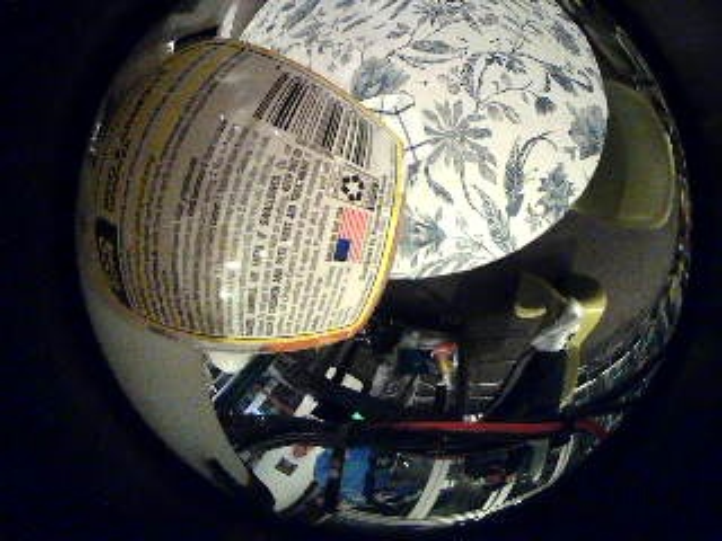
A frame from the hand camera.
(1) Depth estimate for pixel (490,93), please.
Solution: About 162 mm from the camera.
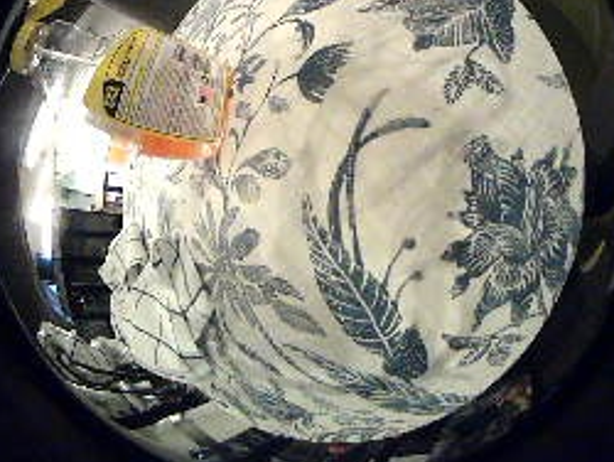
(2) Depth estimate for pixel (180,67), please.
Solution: About 73 mm from the camera.
